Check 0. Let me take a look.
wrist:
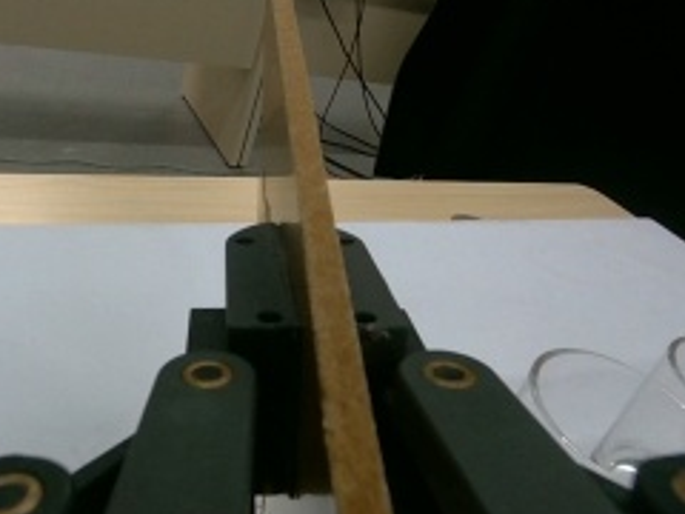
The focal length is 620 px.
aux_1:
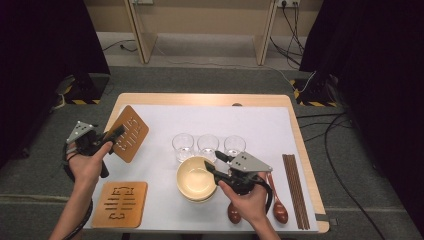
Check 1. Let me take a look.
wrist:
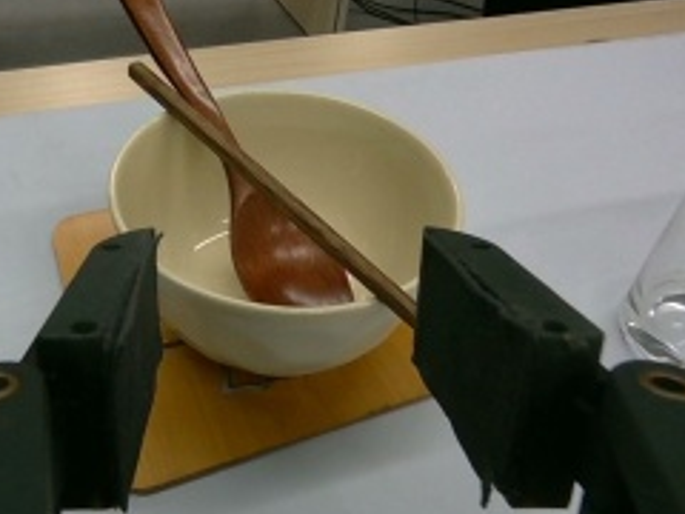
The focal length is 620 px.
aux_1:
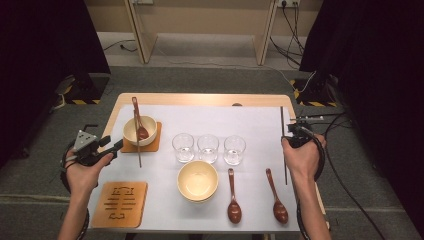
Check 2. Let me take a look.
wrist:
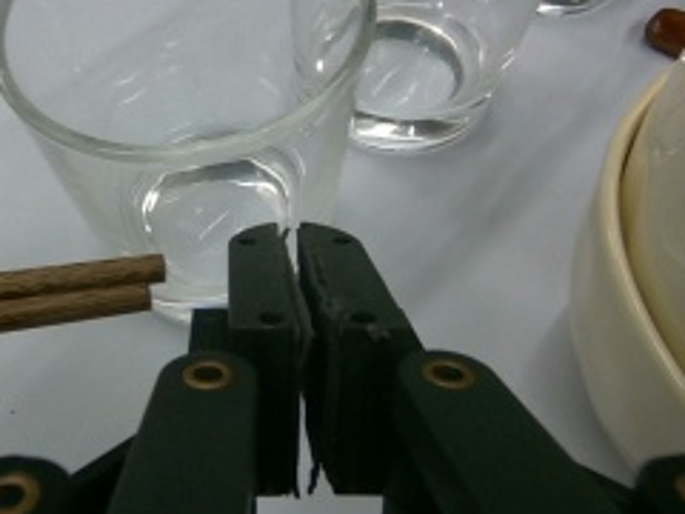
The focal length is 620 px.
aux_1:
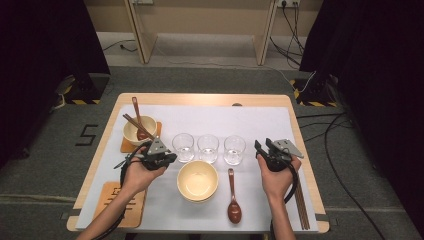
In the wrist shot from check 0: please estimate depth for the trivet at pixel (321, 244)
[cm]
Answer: 8.1
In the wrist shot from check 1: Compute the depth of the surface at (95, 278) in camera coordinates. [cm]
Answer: 8.1
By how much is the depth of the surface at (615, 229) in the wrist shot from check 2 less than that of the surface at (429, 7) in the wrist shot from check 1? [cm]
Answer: 206.8
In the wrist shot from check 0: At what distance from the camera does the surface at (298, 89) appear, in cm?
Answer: 10.8
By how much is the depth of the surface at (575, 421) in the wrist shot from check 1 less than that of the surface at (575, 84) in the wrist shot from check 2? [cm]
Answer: 14.6
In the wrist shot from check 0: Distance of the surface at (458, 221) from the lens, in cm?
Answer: 55.2
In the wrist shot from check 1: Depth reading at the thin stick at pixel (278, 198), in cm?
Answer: 19.8
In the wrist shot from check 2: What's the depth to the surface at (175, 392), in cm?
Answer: 6.6
